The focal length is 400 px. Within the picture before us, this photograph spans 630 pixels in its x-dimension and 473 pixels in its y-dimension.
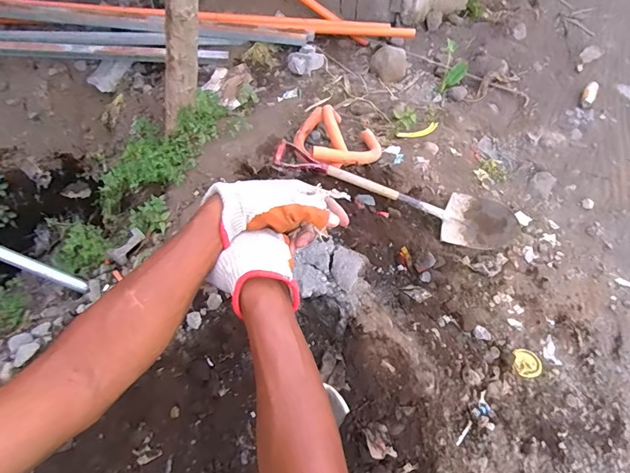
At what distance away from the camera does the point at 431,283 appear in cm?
151.1

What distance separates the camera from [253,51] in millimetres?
2414

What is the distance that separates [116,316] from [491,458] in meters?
1.25

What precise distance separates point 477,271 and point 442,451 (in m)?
0.69

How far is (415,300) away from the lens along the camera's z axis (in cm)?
138.5

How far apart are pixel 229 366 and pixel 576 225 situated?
158.8 centimetres

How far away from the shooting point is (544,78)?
2.28 m

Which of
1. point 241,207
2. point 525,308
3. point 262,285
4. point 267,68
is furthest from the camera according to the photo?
point 267,68

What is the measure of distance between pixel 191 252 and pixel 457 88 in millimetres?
2267

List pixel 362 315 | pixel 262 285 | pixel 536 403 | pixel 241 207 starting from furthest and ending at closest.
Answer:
1. pixel 536 403
2. pixel 362 315
3. pixel 241 207
4. pixel 262 285

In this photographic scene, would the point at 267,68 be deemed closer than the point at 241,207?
No

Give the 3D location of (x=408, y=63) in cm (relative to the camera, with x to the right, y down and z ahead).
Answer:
(56.5, -104.0, 240.6)

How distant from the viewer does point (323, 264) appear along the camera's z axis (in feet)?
3.96

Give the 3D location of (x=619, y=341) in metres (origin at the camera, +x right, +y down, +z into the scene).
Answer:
(1.099, 0.380, 1.441)

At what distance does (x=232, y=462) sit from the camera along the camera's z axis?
4.011ft

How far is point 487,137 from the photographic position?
207.0cm

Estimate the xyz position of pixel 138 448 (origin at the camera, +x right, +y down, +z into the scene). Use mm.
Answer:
(-564, 678, 1279)

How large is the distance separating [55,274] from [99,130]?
131.1 centimetres

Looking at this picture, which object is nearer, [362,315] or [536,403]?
[362,315]

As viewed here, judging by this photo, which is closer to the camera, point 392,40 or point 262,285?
point 262,285

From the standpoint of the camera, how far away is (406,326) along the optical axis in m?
1.29

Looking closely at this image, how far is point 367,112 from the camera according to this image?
2057 mm

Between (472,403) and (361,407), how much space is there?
36.8 centimetres
